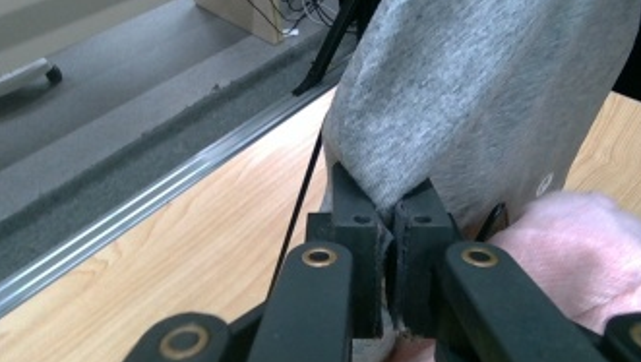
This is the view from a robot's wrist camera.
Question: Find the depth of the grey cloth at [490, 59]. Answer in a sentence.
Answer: It's about 0.093 m away.

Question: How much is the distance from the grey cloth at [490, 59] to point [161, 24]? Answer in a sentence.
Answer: I'd say 1.951 m.

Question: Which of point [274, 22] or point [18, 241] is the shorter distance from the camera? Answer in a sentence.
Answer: Point [18, 241] is nearer the lens.

